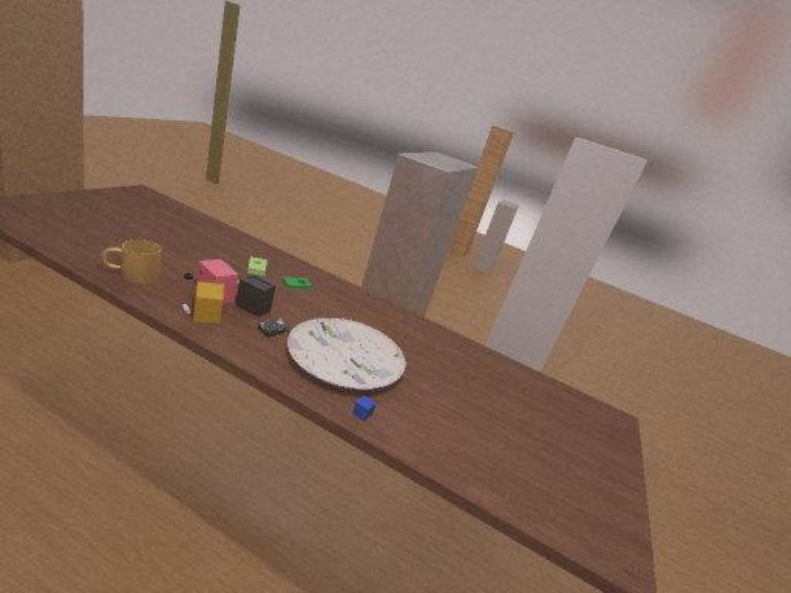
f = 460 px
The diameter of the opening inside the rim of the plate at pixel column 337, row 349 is 27.4 cm.
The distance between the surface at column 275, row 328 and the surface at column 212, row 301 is 15.2 cm.
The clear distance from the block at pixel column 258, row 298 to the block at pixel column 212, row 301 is 3.8 cm.
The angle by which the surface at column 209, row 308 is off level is 90°.
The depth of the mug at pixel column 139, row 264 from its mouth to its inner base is 7.4 cm.
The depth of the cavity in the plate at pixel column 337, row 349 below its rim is 2.3 cm.
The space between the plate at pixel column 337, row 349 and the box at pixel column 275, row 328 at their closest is 2.1 cm.
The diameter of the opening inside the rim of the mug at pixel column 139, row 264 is 8.2 cm.
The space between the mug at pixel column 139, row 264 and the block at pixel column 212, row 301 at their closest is 13.9 cm.
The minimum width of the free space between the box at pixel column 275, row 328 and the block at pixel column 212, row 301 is 8.5 cm.
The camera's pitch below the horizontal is 24°.
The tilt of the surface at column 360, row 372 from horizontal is 0°.
